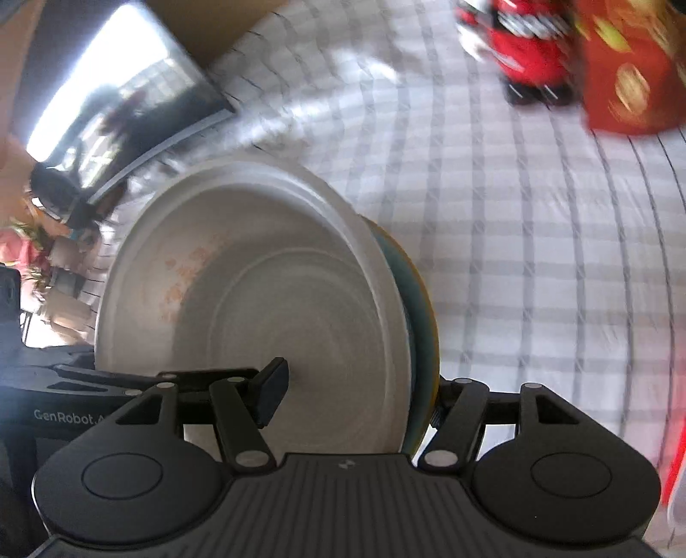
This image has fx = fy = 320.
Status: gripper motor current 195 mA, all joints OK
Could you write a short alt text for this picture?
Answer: A black robotic gripper holds pale round dishware above a checked tablecloth.
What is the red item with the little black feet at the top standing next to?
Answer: It stands next to a reddish-orange item with a yellow design.
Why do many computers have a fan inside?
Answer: The fan moves air through the computer to keep its parts from overheating.
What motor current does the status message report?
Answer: 195 mA
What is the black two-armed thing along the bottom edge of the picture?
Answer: A robotic gripper
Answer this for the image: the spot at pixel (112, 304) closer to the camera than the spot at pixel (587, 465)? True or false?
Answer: false
